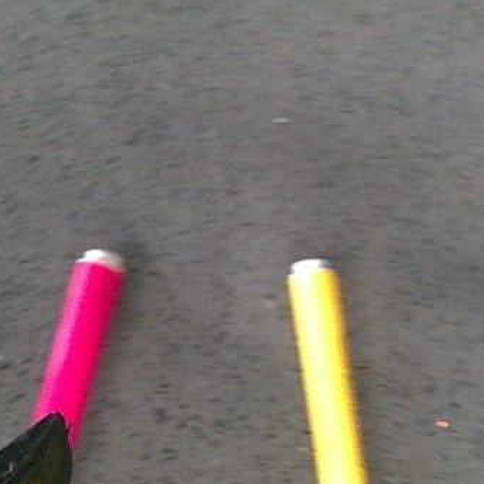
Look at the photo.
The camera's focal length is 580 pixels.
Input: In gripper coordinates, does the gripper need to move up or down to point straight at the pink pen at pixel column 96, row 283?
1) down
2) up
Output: 1
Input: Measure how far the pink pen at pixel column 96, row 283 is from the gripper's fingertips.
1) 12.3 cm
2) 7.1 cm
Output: 1
